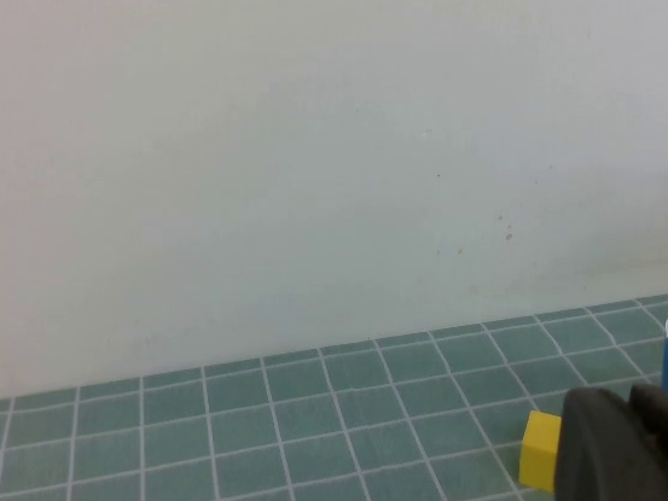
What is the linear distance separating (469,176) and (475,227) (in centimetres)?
5.3

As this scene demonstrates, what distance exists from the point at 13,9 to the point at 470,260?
0.424m

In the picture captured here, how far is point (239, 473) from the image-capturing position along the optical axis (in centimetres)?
55.4

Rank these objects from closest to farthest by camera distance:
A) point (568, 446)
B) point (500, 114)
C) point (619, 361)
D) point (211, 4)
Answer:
point (568, 446)
point (211, 4)
point (500, 114)
point (619, 361)

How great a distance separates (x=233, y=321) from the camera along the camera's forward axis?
65.7 centimetres

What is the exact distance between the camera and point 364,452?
0.568 metres

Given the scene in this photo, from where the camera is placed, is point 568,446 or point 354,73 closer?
point 568,446

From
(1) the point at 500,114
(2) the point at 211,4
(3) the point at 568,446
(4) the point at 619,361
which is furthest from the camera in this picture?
(4) the point at 619,361

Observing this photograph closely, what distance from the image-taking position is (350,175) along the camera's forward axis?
24.02 inches

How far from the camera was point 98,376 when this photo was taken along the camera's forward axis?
65.3 centimetres

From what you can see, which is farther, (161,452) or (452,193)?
(452,193)

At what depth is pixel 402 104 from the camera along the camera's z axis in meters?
0.589

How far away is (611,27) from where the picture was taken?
598 millimetres

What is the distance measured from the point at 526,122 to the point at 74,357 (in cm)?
43.5

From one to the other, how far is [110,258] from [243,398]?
0.162 m

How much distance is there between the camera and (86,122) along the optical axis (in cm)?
53.8

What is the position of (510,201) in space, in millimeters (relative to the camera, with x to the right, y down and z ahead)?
(158, -45, 661)

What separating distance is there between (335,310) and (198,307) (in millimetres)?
124

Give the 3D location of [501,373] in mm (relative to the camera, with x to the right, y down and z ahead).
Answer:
(149, 109, 651)

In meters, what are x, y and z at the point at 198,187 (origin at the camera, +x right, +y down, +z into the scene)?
(-0.107, -0.050, 0.584)

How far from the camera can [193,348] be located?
0.661 meters

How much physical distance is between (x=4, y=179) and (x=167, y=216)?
12.0 cm

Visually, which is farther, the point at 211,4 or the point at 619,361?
the point at 619,361
